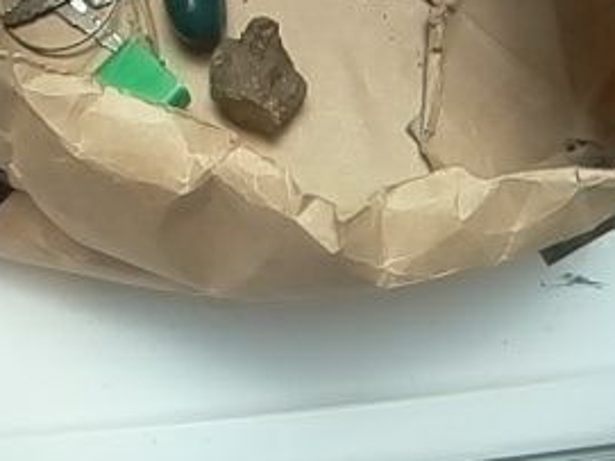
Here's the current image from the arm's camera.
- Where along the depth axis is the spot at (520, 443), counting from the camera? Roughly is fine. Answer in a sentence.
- The spot at (520, 443) has a depth from the camera of 29 centimetres.
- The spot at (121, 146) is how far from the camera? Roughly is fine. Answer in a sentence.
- The camera depth at the spot at (121, 146) is 18 centimetres.
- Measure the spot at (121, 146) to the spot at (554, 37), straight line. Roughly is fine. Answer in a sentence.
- A string stretched from the spot at (121, 146) to the spot at (554, 37) would measure 19 centimetres.
